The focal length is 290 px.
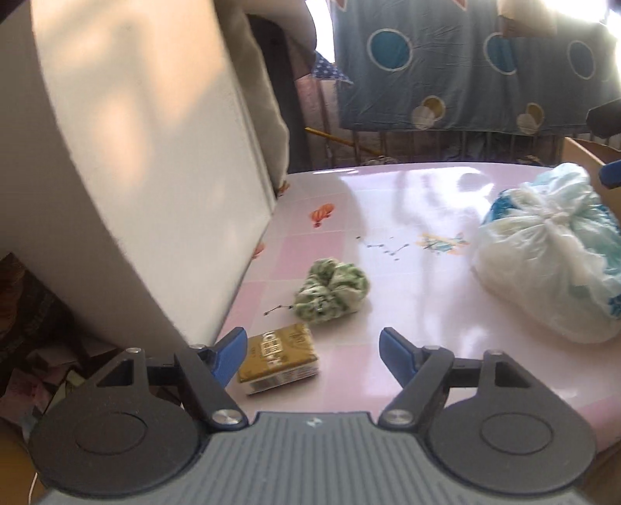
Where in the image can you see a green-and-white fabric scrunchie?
(330, 291)

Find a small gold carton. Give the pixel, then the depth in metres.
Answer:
(280,359), 0.253 metres

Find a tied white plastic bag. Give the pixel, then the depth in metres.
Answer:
(550, 267), 0.220 metres

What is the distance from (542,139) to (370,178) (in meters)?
1.417

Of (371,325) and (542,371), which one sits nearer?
(542,371)

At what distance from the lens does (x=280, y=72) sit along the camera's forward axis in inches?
26.32

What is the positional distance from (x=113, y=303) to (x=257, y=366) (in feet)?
0.634

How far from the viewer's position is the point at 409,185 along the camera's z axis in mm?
497

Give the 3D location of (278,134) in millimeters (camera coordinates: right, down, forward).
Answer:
(-67, -245, 502)

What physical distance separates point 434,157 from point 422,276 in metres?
1.378

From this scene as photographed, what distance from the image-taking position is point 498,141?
1250mm

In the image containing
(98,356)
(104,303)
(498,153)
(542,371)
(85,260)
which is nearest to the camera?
(542,371)

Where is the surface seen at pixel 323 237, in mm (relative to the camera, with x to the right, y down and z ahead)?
(14, -42, 442)

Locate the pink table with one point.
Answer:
[408,217]

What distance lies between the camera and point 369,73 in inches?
45.27

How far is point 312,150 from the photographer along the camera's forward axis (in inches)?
59.83

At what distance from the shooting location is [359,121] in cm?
133.6

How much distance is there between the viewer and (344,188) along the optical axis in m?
0.531

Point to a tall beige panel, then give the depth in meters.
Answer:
[147, 163], 0.232 meters

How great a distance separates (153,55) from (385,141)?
144.1 cm

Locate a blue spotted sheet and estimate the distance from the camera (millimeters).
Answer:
(484, 65), 959 millimeters

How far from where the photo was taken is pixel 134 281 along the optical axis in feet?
0.770

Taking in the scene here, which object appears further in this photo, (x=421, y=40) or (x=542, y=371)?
(x=421, y=40)
